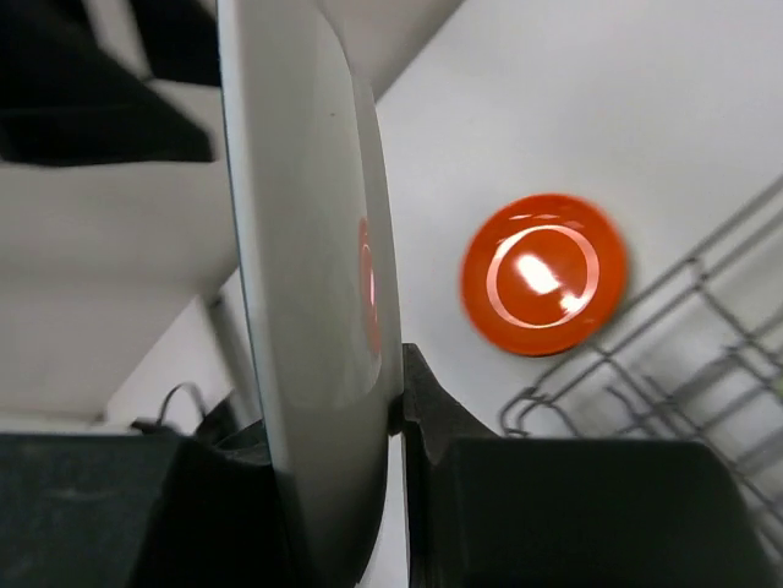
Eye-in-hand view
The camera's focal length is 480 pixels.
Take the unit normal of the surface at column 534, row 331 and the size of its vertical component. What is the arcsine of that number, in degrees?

73°.

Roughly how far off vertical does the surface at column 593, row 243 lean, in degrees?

74°.

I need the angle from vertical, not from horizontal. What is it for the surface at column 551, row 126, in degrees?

90°.

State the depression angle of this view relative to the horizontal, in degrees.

51°.

